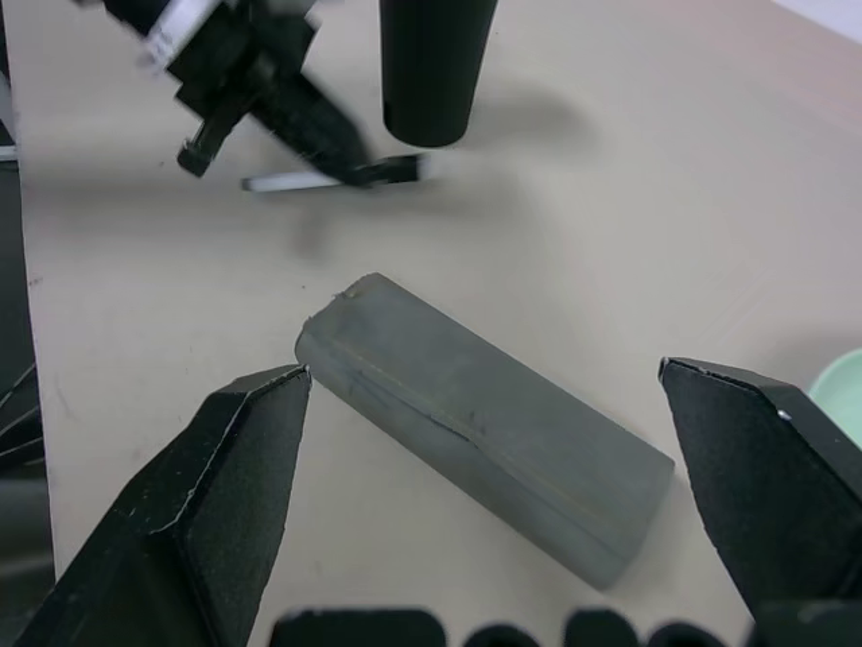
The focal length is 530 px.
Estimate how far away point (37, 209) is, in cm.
28.6
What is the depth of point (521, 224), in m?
0.304
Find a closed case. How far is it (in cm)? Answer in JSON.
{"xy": [486, 426], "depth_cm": 20.8}
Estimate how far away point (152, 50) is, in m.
0.209
